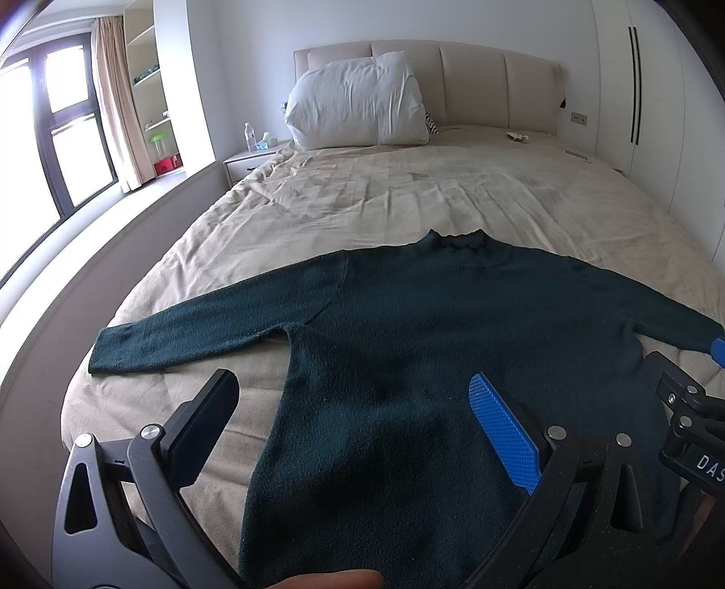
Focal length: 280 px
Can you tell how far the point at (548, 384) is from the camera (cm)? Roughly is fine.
Approximately 23 centimetres.
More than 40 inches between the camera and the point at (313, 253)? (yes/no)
No
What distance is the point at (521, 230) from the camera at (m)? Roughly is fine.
0.48 metres from the camera.
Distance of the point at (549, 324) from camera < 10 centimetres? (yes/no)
No
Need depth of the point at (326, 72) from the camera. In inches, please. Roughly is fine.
I'd estimate 39 inches.
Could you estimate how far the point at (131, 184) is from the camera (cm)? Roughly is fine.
I'd say 172 centimetres.
